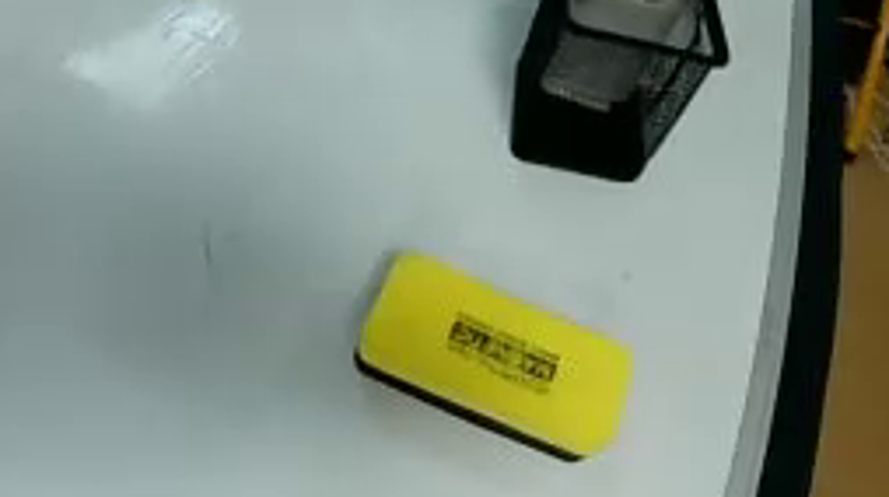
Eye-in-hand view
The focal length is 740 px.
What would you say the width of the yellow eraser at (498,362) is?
2 inches
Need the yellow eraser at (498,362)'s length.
4 inches
